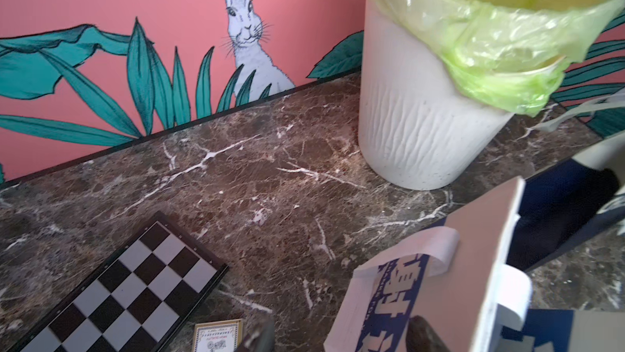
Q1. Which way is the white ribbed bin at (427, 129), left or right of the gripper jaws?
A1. Right

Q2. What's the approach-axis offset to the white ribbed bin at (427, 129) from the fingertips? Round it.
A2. About 11 in

